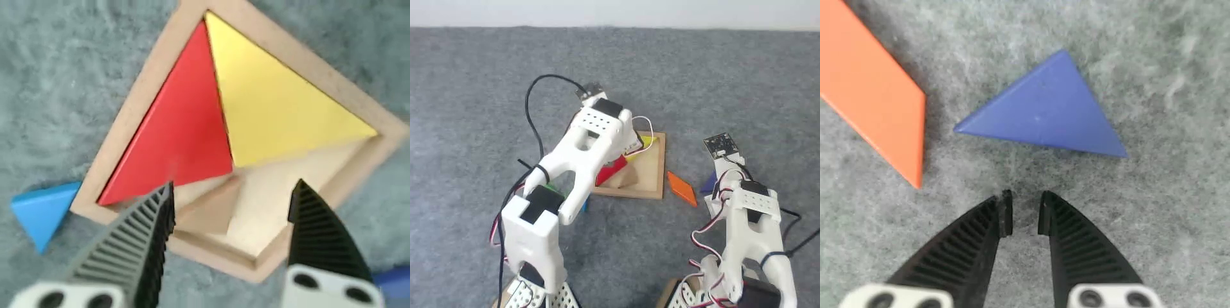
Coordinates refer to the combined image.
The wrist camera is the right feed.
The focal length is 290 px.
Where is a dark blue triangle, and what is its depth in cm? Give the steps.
Position in the image: (1047, 115)
Opposite edges: (1040, 144), (1053, 54)
Size in pixels = sqrt((1053 - 1040)**2 + (144 - 54)**2) = 91 px
Actual size ~ 3.1 cm
Depth = focal length * actual size / size in pixels = 290 * 3.1 / 91 = 9.9 cm
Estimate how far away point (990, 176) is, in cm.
11.9
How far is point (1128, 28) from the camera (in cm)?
10.8
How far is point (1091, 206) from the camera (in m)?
0.127
